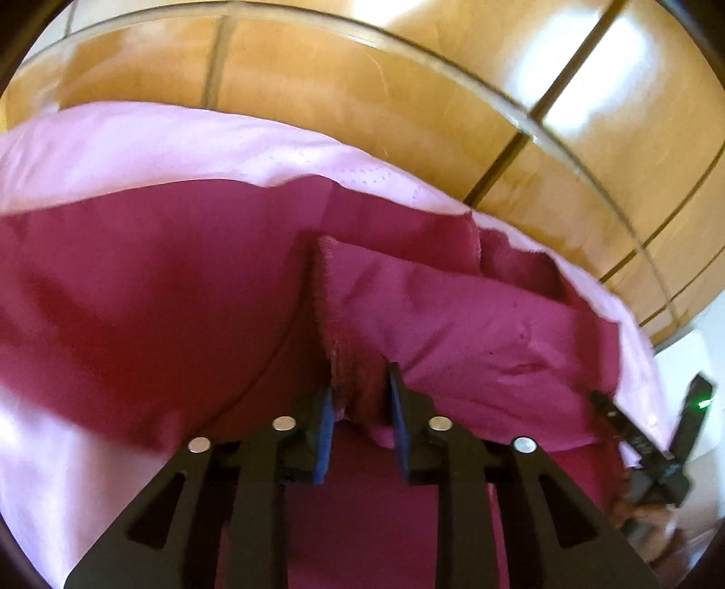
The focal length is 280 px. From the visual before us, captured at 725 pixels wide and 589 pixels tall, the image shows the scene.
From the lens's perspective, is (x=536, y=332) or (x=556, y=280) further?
(x=556, y=280)

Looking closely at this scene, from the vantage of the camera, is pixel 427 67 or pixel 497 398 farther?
pixel 427 67

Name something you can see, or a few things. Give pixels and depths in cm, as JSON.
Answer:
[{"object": "pink bedsheet", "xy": [150, 145], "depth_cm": 17.1}, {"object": "dark red cloth", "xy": [136, 290], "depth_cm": 10.5}]

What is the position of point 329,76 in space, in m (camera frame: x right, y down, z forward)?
(-0.040, -0.265, 0.249)

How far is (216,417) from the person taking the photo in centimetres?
9.8

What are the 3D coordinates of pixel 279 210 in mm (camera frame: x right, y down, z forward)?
(-50, -55, 158)

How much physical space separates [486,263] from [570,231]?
0.972 feet

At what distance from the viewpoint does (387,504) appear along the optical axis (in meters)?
0.10

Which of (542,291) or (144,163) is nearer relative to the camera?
(144,163)

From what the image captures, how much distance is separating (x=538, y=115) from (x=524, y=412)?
0.35m

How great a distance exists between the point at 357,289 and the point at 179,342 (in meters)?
0.09

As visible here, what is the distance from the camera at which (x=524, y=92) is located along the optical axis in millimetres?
228

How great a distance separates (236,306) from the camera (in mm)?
126

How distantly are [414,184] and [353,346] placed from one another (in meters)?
0.22

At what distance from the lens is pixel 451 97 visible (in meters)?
0.26

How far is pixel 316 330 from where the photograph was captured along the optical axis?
133 millimetres

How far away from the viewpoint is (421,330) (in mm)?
149

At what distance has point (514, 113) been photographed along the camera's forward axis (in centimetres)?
25.6
